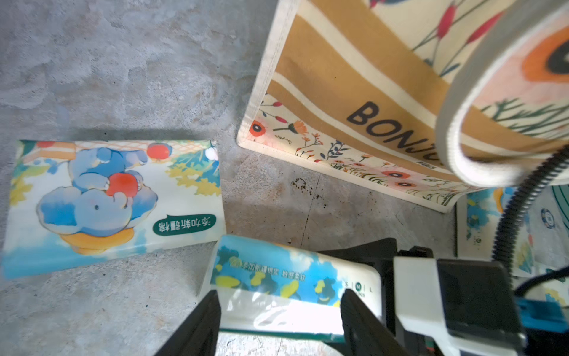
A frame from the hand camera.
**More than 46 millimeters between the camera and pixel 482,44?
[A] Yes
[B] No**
A

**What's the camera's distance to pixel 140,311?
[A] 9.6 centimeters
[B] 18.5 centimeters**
B

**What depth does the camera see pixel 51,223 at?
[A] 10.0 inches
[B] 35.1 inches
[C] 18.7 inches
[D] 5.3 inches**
D

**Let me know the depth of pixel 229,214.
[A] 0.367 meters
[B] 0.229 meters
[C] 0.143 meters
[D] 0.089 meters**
B

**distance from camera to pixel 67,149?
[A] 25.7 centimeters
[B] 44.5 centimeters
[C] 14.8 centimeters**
C

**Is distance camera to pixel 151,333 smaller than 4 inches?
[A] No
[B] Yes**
A

